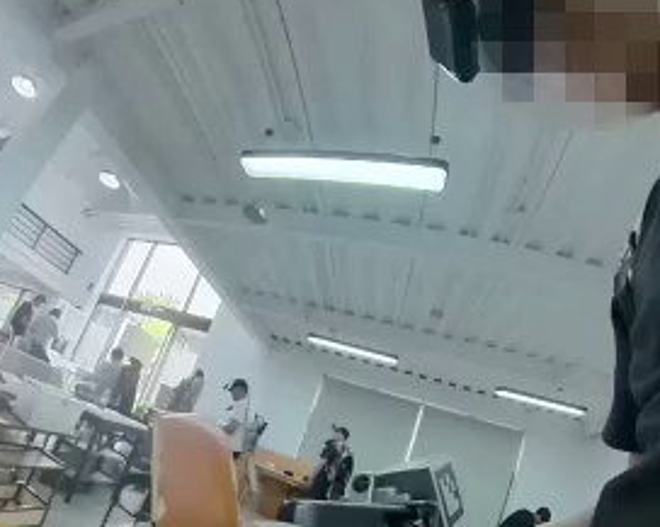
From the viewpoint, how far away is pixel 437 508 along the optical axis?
10.50 inches

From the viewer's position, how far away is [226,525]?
7.6cm

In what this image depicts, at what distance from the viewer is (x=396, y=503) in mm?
270

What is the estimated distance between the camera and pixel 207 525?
74 millimetres

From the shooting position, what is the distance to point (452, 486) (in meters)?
0.30

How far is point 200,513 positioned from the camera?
75mm
